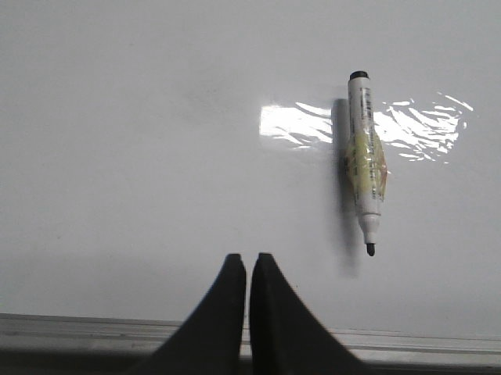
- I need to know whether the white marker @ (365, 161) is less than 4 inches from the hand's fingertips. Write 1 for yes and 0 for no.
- 0
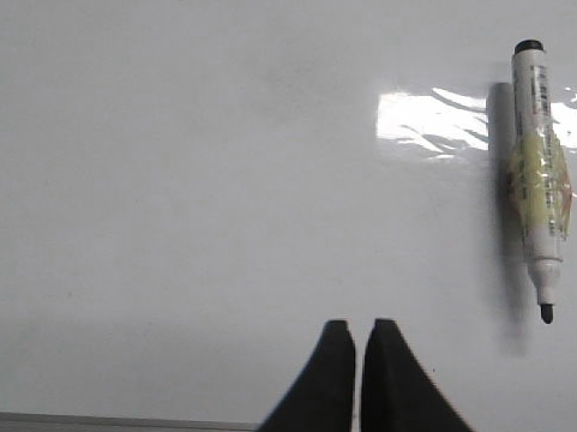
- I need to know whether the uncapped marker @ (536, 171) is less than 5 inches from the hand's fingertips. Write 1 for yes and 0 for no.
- 0
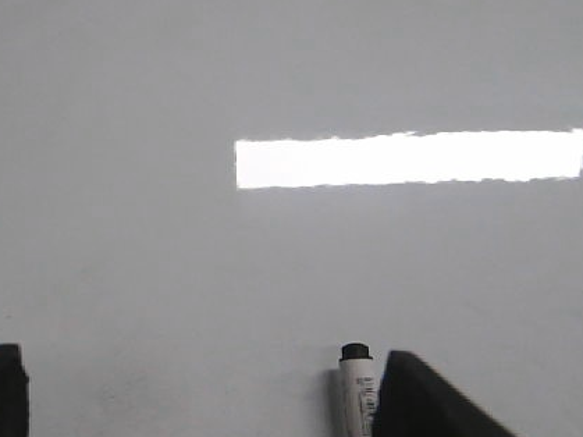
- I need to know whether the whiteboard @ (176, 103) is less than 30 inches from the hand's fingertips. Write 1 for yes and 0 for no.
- 1
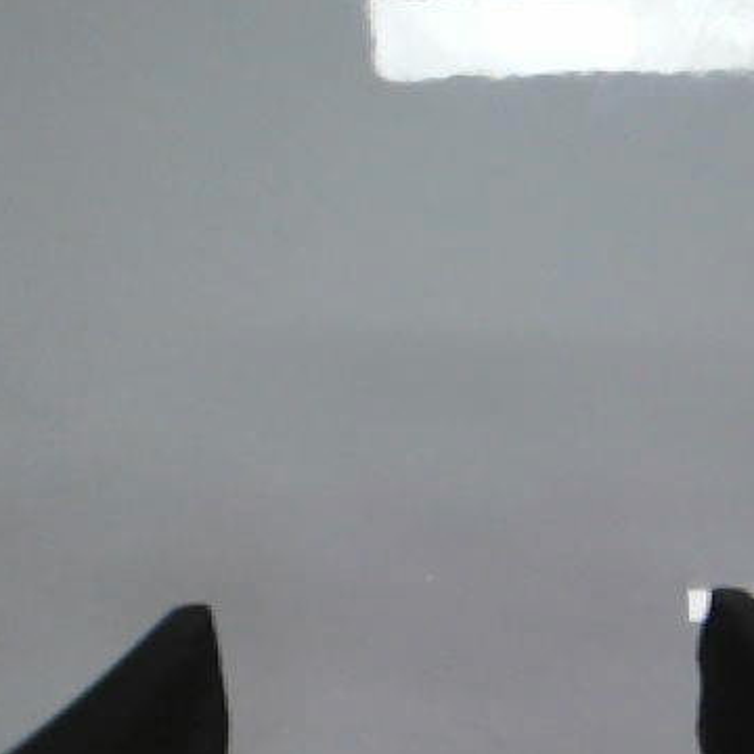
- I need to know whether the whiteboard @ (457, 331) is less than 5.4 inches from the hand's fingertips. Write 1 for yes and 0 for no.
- 0
